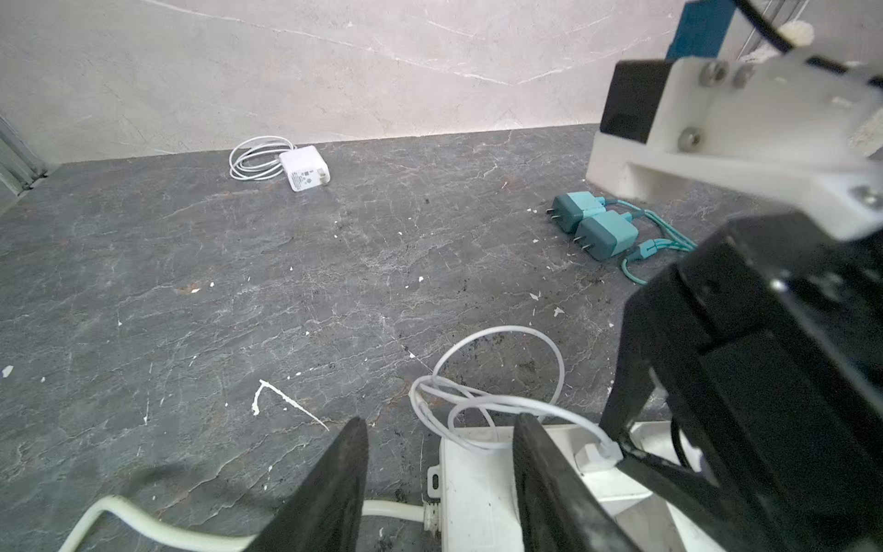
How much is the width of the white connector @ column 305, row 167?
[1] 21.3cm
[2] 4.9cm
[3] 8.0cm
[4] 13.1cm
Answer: [2] 4.9cm
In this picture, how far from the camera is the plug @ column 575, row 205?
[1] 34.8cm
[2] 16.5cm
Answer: [1] 34.8cm
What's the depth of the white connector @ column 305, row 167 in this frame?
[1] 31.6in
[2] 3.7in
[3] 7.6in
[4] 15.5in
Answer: [4] 15.5in
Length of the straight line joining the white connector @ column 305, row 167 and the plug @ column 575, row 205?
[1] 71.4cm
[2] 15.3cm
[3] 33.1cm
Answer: [3] 33.1cm
